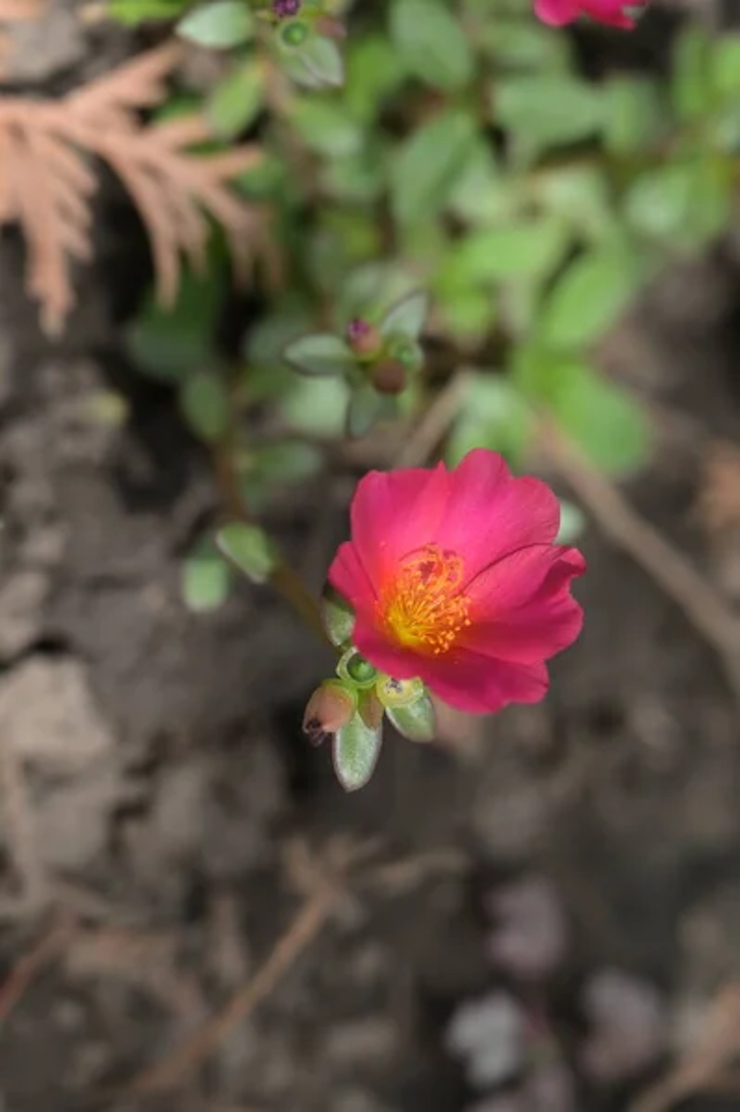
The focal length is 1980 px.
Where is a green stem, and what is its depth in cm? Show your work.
Location: (282, 568)
Edge pixels: (214, 453), (325, 642)
Size in pixels = √((325 - 214)² + (642 - 453)²) = 219 px
Actual size ≈ 2.9 cm
Depth = focal length × actual size / size in pixels = 1980 × 2.9 / 219 = 26.2 cm
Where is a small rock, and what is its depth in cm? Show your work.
Location: (622, 1025)
Edge pixels: (618, 1079), (624, 973)
Size in pixels = √((624 - 618)² + (1079 - 973)²) = 106 px
Actual size ≈ 1.8 cm
Depth = focal length × actual size / size in pixels = 1980 × 1.8 / 106 = 33.6 cm
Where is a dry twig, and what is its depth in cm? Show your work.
Location: (290, 947)
Edge pixels: (123, 1096), (442, 851)
Size in pixels = √((442 - 123)² + (1096 - 851)²) = 402 px
Actual size ≈ 6.4 cm
Depth = focal length × actual size / size in pixels = 1980 × 6.4 / 402 = 31.5 cm
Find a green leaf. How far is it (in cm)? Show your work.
Location: (586, 408)
Edge pixels: (520, 351), (644, 460)
Size in pixels = √((644 - 520)² + (460 - 351)²) = 165 px
Actual size ≈ 2.7 cm
Depth = focal length × actual size / size in pixels = 1980 × 2.7 / 165 = 32.4 cm
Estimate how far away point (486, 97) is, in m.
0.306
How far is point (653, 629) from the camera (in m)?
0.346
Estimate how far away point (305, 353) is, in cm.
26.8
